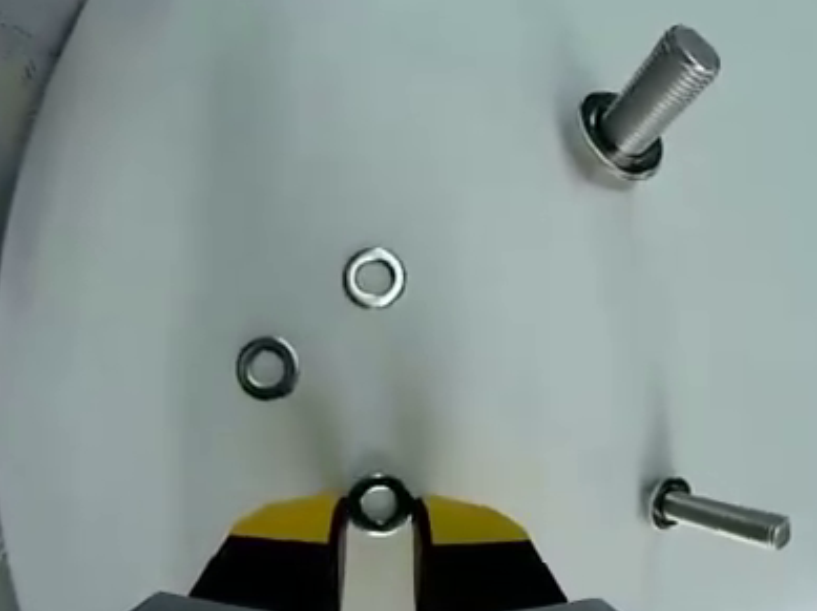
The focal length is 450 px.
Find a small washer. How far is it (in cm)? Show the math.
Position in the image: (372, 257)
Opposite edges: (353, 257), (396, 300)
Apparent size = √((396 - 353)² + (300 - 257)²) = 61 px
True size ≈ 1.8 cm
Distance from the camera = focal length × true size / apparent size = 450 × 1.8 / 61 = 13.3 cm
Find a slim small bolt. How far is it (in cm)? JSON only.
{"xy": [675, 504], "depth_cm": 10.5}
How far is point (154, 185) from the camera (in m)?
0.14
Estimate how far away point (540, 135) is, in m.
0.14
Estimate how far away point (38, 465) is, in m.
0.12
